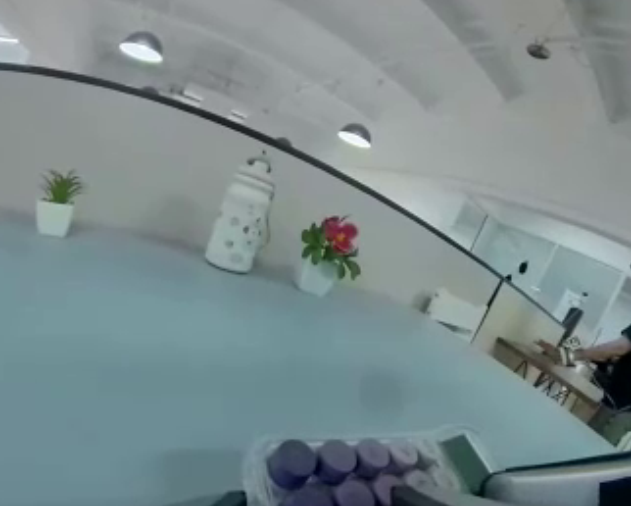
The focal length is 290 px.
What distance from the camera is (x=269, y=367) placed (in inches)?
9.52

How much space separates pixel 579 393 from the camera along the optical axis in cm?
96.5

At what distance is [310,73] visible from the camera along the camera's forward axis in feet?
15.504

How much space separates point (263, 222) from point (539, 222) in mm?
4757

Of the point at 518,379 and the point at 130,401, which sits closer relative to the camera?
the point at 130,401

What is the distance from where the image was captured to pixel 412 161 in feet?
16.017

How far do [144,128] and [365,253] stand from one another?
1.825 ft

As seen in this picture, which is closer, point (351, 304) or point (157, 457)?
point (157, 457)

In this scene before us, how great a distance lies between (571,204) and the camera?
2.849 meters

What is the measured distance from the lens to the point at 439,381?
366mm

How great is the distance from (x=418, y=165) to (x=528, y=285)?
8.414 feet

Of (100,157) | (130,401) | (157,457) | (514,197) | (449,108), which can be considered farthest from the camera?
(449,108)

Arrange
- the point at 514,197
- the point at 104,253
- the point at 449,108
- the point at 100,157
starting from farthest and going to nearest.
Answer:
the point at 449,108, the point at 514,197, the point at 100,157, the point at 104,253

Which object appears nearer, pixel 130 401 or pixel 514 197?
pixel 130 401

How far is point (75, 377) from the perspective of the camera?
14.1cm

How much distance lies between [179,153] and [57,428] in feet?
1.655

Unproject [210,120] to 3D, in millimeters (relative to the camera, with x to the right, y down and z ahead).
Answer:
(-185, -247, 535)

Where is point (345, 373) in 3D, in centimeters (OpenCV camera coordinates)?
(3.2, 12.2, 28.4)

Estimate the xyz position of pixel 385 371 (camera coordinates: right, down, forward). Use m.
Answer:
(0.085, 0.139, 0.327)

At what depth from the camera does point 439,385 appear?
0.349m

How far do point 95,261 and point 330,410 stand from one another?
1.058 ft

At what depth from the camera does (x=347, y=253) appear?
503 mm

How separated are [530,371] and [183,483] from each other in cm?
179.9
